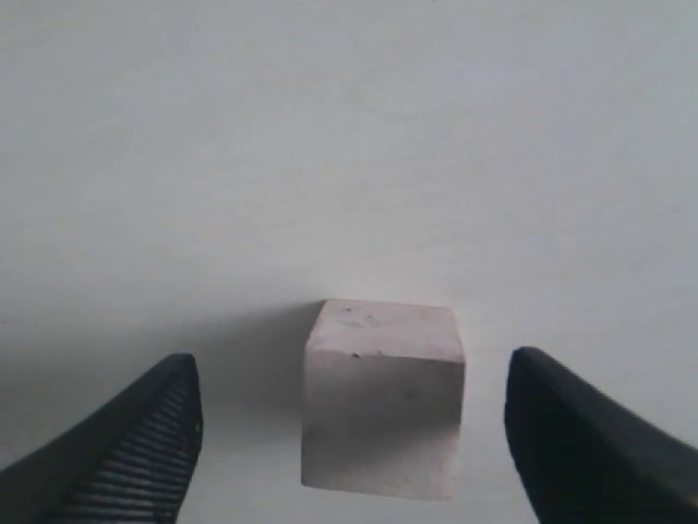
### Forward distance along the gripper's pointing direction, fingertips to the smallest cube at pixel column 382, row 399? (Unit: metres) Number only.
0.011

